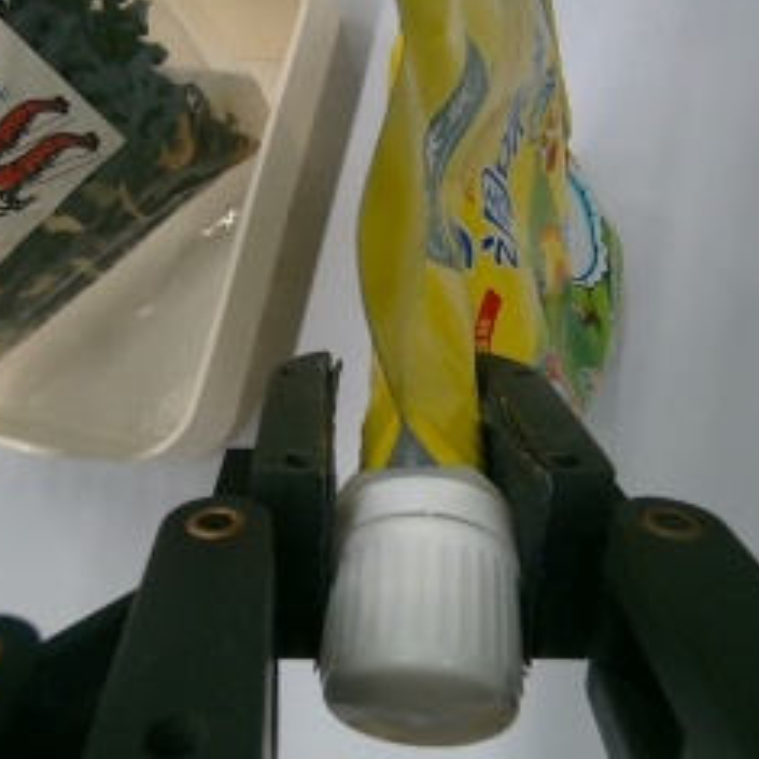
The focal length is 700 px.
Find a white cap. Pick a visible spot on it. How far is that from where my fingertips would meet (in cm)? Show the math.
Where the fingertips would meet: at (386, 417), depth ≈ 11.4 cm
White cap: at (424, 618), depth ≈ 7.2 cm
Forward = object depth - fingertip depth = 7.2 - 11.4 = -4.2 cm
Right of the fingertips ≈ 0.0 cm
Down from the fingertips ≈ 1.8 cm
Distance = √(forward² + right² + down²) = √((-4.2)² + 0.0² + 1.8²) = 4.6 cm
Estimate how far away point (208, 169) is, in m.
0.259
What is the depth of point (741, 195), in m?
0.246
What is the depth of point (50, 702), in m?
0.061
